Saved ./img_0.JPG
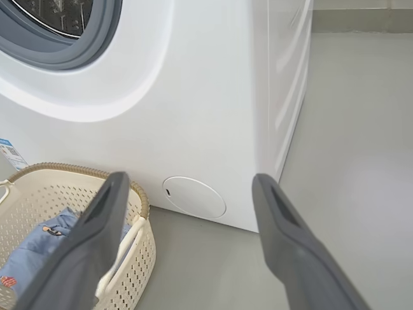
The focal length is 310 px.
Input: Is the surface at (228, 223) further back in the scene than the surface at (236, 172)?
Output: yes
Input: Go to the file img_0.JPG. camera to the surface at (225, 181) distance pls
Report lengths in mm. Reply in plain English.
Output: Roughly 434 mm.
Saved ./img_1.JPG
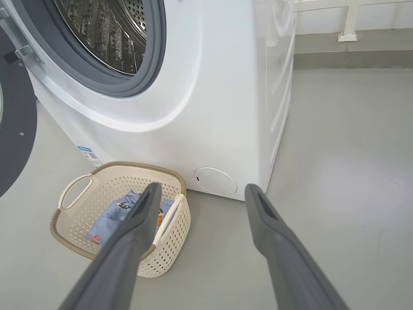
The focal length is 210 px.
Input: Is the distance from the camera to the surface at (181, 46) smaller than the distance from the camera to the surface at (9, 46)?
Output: yes
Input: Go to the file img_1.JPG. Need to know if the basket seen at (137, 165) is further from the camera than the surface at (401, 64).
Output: no
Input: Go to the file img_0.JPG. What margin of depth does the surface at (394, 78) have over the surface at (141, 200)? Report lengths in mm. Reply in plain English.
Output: I'd say 325 mm.
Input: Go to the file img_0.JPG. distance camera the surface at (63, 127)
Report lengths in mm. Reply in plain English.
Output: Maybe 485 mm.
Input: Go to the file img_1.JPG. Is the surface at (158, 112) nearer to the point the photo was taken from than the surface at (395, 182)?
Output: yes
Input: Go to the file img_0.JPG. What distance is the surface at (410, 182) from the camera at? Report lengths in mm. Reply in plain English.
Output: Around 559 mm.
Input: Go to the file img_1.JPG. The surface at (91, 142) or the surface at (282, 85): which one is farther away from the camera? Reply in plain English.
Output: Looks like the surface at (91, 142).
